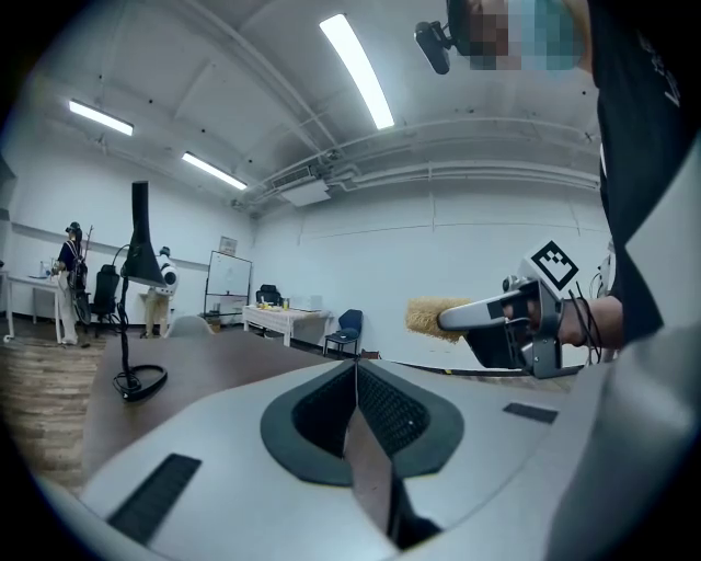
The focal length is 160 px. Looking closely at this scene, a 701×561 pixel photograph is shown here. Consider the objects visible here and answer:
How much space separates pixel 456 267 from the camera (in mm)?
2116

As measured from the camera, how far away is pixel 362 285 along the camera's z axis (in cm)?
267.7

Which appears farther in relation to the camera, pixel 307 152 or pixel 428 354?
pixel 307 152

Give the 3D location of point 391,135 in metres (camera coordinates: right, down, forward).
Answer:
(0.604, -2.197, 2.037)

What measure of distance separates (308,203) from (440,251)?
2.670 metres

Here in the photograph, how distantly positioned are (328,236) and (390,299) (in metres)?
1.679

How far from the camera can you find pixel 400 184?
8.639 ft

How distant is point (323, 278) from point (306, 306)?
27.32 inches

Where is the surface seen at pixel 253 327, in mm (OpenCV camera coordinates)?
(-2293, 1142, 3432)

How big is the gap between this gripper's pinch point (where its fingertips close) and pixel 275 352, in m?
0.774

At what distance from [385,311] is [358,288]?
0.568 metres

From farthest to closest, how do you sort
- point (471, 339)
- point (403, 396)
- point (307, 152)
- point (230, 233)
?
1. point (230, 233)
2. point (307, 152)
3. point (471, 339)
4. point (403, 396)

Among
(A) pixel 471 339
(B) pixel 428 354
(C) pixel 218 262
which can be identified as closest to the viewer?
(A) pixel 471 339

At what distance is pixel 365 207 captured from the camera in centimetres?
285.5

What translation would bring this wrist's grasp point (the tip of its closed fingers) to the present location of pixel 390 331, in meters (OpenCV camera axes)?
(0.568, 0.752, 2.277)

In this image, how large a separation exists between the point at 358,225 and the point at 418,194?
115.7 cm

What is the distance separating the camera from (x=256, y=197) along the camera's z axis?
134.97 inches

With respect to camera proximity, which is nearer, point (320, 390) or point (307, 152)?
point (320, 390)

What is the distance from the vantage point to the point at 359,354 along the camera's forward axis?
8.060 ft

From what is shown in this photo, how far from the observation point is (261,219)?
420.5 centimetres

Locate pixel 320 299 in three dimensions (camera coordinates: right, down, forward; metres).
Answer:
(-0.530, 0.361, 2.708)

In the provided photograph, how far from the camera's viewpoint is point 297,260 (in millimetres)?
3362

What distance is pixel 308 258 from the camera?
10.620 ft

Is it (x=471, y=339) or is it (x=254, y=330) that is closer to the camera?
(x=471, y=339)

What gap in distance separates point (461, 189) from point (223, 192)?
4865 millimetres

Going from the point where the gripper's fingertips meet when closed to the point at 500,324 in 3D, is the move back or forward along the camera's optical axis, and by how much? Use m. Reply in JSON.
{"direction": "forward", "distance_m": 0.035}

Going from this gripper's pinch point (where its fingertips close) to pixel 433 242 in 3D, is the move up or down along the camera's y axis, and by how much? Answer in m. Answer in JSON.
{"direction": "up", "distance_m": 0.583}
